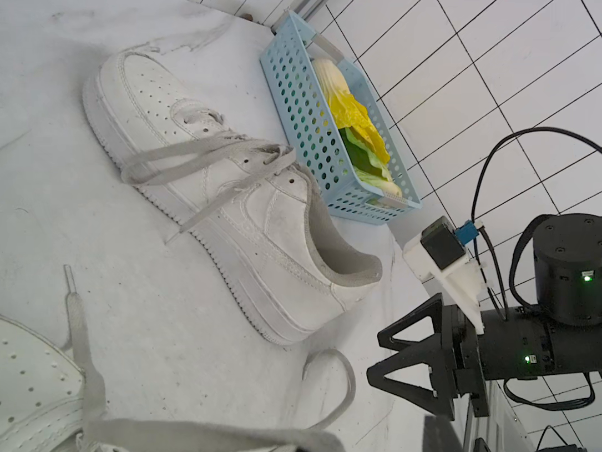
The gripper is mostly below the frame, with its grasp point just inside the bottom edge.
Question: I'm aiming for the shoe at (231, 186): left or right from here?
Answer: Hmm, left.

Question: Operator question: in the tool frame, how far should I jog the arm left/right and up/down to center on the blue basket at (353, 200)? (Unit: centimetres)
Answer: Move 0.1 centimetres left and 10.0 centimetres down.

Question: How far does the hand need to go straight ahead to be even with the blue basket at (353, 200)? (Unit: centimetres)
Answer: That'd be 39.3 centimetres.

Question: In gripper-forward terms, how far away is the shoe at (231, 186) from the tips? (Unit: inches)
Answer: 8.2 inches forward.

